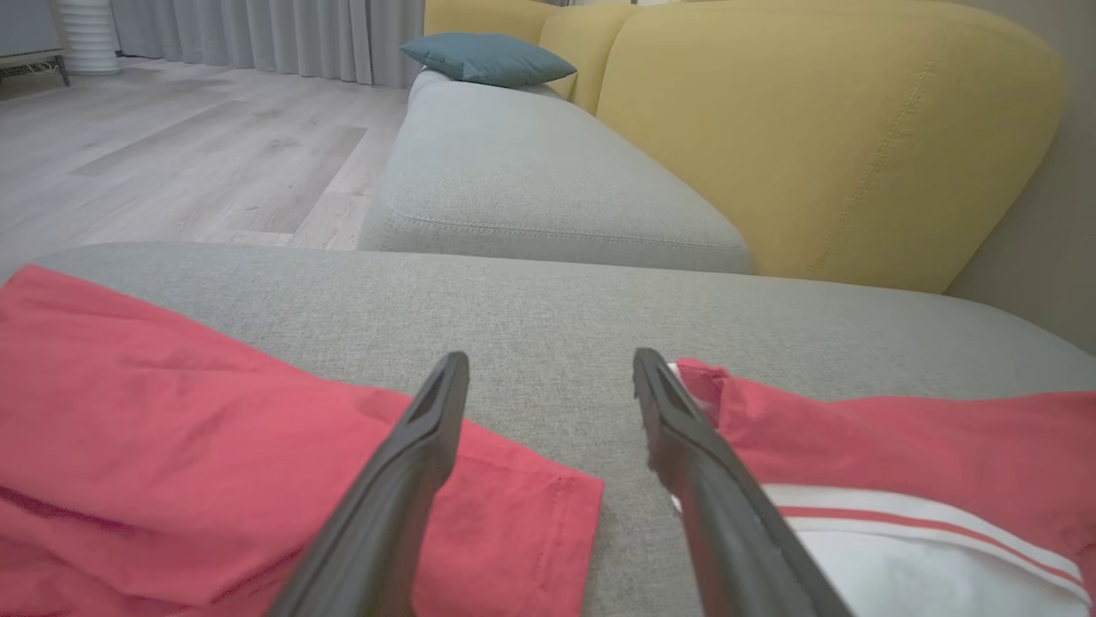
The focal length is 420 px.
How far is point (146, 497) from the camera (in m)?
0.108
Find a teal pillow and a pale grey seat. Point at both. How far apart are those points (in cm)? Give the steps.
Teal pillow: at (485, 58), depth ~ 137.1 cm
Pale grey seat: at (360, 315), depth ~ 25.4 cm
Gap in the image plane ~ 89.1 cm
Depth gap = 137.1 - 25.4 = 111.7 cm
Total distance = sqrt(gap in the image plane**2 + depth gap**2) = sqrt(89.1**2 + 111.7**2) = 142.9 cm
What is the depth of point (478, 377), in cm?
22.1
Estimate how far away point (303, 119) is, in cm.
198.7
